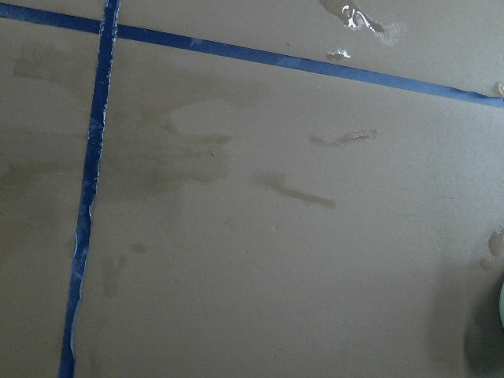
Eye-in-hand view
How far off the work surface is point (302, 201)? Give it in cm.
0.0 centimetres
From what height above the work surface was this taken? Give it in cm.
27.5 centimetres
